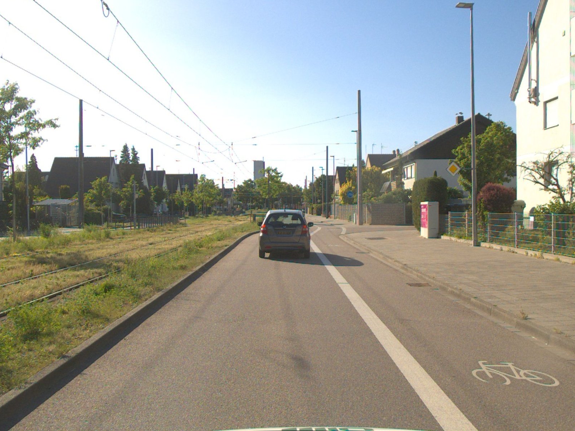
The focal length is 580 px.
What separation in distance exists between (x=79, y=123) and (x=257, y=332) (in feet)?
169

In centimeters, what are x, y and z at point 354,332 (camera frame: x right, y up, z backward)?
(89, -148, -773)

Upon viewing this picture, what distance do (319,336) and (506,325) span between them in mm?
2830

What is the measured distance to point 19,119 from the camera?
2208cm

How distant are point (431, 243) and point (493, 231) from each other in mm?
2656

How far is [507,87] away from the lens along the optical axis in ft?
105

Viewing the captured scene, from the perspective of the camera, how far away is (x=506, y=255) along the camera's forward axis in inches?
670

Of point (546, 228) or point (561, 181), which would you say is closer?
point (546, 228)

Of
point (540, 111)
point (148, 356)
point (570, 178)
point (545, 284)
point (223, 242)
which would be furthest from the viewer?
point (540, 111)

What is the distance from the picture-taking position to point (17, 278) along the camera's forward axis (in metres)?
12.8

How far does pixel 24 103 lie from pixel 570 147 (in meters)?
22.8

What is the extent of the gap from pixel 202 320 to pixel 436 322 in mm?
3399

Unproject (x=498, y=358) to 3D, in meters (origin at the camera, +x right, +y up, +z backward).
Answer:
(2.33, -1.50, -6.36)

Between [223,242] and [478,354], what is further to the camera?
[223,242]

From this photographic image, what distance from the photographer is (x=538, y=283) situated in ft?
37.1

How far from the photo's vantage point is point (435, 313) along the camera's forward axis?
30.3ft

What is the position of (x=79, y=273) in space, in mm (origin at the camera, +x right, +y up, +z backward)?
(-4994, -1324, -14035)

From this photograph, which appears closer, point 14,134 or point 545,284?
point 545,284

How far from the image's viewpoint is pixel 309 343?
7.04 meters

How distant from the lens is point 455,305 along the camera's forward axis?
389 inches

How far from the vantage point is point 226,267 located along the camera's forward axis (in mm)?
16087

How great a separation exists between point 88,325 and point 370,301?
4.97 m

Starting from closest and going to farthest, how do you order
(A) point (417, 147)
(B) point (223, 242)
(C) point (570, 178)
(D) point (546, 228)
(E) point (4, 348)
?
(E) point (4, 348) < (D) point (546, 228) < (C) point (570, 178) < (B) point (223, 242) < (A) point (417, 147)
